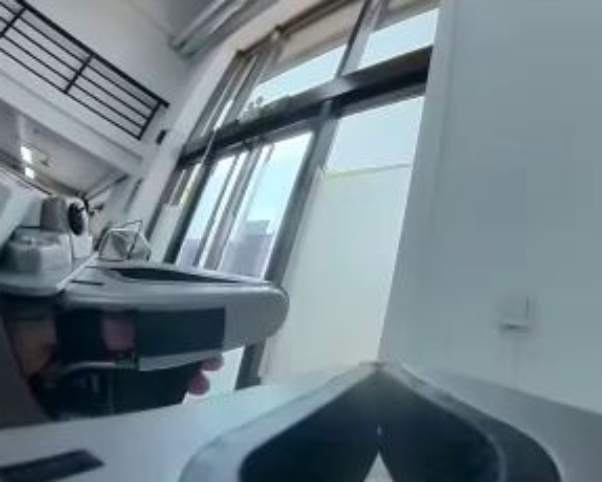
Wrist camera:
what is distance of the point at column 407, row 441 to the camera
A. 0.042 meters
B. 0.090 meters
B

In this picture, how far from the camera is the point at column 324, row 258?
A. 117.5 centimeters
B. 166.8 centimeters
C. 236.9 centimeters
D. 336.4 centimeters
B

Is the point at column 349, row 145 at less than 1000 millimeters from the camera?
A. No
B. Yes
A

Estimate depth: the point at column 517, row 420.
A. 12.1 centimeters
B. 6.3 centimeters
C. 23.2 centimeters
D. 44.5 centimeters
B

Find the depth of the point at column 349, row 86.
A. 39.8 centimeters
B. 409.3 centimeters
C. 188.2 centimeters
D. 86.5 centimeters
C

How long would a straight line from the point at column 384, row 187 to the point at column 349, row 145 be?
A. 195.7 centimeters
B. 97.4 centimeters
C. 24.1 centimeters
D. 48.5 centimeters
D

